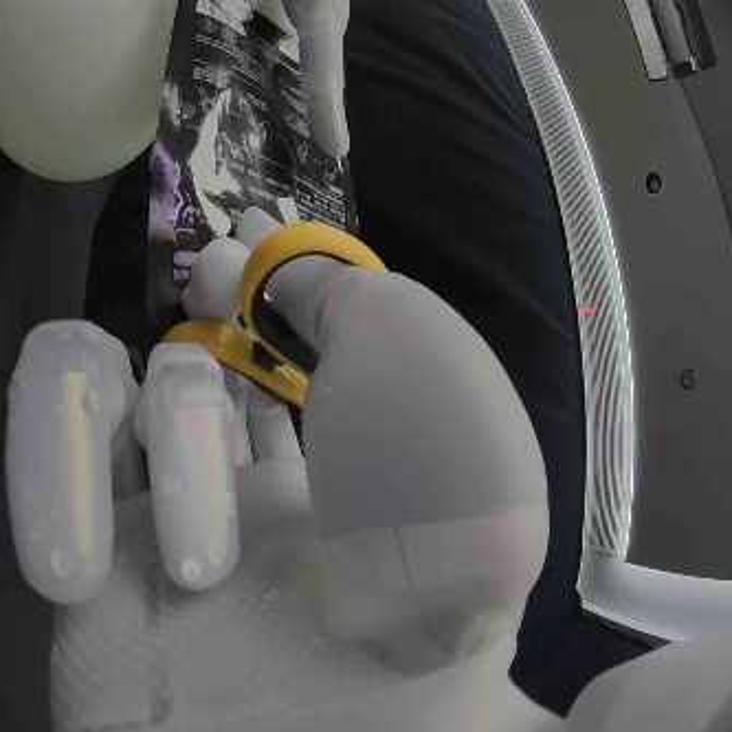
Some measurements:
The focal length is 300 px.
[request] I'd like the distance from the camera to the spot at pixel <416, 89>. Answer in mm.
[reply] about 911 mm
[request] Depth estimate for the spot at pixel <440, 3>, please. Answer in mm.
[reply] about 1055 mm
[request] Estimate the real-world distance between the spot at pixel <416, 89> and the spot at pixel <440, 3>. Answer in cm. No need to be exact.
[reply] about 70 cm
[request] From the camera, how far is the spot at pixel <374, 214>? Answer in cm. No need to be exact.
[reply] about 80 cm
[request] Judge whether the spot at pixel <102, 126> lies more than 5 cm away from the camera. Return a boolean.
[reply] true
